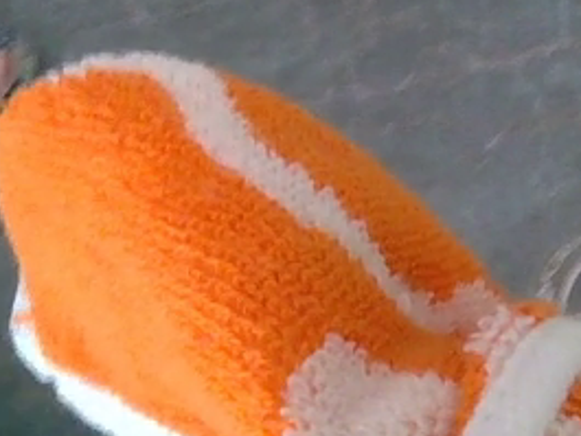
Q: Quick one: depth of the cloth at (246, 268)? Use a full sentence.
A: As far as I can tell, the cloth at (246, 268) is 3.5 in from the camera.
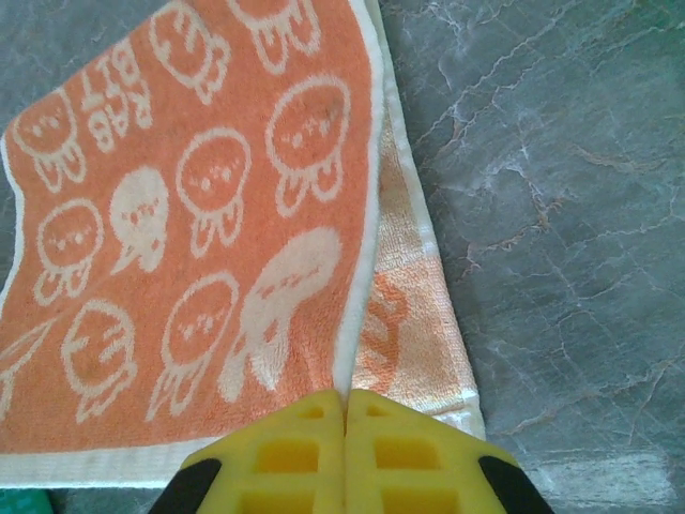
Q: Quick one: depth of the orange towel at (213, 245)? Use a full sentence.
A: As far as I can tell, the orange towel at (213, 245) is 8.0 in from the camera.
